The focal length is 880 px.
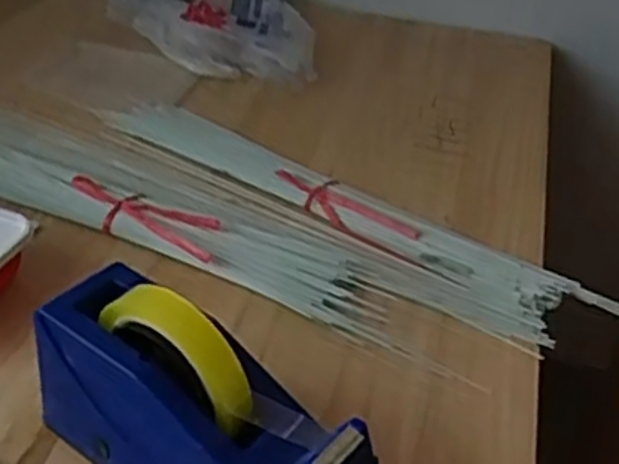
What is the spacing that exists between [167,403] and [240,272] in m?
0.226

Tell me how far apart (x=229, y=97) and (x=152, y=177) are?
19.4 centimetres

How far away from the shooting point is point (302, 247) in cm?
69.8

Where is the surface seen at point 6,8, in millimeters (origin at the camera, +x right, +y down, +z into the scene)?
(-412, -305, 1204)

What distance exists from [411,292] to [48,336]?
28.6 centimetres

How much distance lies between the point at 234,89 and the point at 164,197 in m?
0.221

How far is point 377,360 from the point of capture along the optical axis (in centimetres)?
62.0

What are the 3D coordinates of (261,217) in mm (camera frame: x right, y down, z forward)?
(-40, -12, 733)

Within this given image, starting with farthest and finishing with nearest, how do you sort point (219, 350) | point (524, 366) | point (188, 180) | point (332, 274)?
point (188, 180) > point (332, 274) > point (524, 366) > point (219, 350)

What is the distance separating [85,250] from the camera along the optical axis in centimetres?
72.1

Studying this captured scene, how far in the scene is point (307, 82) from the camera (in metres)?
0.972

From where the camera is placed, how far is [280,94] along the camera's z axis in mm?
965

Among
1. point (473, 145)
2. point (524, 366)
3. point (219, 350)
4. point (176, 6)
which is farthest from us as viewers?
point (176, 6)

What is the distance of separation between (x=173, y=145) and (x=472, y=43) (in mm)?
385

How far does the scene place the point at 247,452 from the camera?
44.3cm

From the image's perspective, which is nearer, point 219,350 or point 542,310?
point 219,350

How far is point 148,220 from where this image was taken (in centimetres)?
70.1

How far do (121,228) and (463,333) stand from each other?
284mm

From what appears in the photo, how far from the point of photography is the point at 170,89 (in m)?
0.909

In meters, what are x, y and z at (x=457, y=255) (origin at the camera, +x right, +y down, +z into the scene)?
(0.118, 0.018, 0.695)

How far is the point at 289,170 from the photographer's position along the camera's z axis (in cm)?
78.7

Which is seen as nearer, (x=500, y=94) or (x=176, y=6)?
(x=500, y=94)
